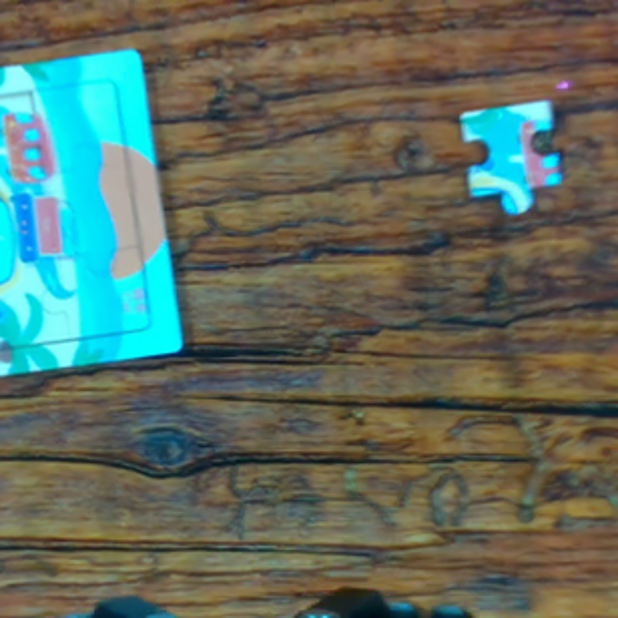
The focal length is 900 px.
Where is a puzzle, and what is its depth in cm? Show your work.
Pixel: (516, 171)
Endpoints: (504, 106), (519, 212)
Span in pixels = sqrt((519 - 504)**2 + (212 - 106)**2) = 107 px
Physical span ~ 5.1 cm
Distance = focal length * physical span / span in pixels = 900 * 5.1 / 107 = 42.9 cm
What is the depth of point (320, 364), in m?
0.445
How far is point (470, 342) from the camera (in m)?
0.442
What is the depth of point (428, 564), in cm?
44.4
